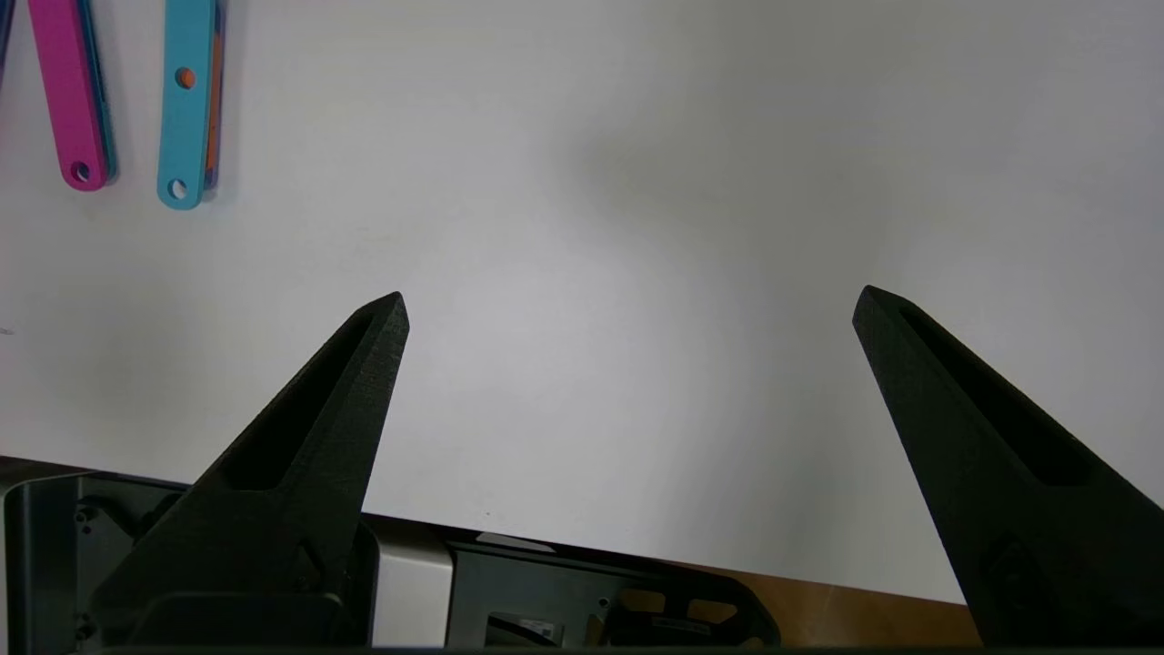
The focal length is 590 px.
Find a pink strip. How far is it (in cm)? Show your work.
Location: (58, 30)
Edges: (47, 98), (93, 89)
Apparent size = √((93 − 47)² + (98 − 89)²) = 47 px
Actual size ≈ 2.2 cm
Distance = focal length × actual size / apparent size = 590 × 2.2 / 47 = 27.6 cm
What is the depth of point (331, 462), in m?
0.087
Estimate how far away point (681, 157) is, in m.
0.276
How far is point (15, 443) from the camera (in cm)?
32.1
